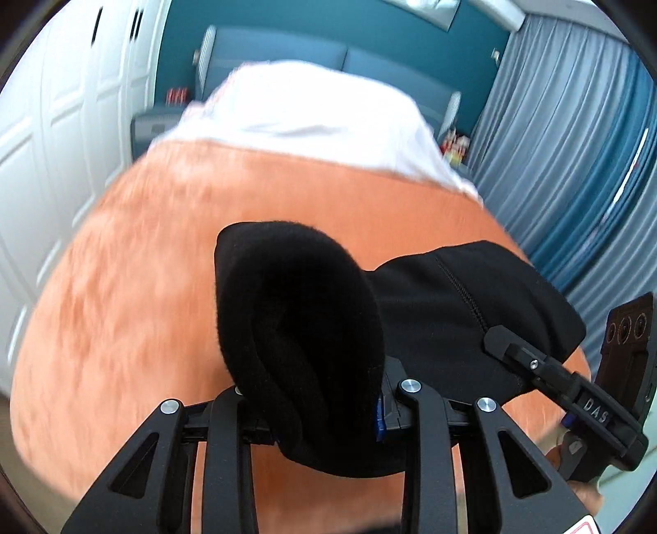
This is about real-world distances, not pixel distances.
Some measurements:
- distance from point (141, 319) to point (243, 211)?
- 0.365 m
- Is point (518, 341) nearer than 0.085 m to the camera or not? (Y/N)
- N
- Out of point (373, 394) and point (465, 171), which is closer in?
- point (373, 394)
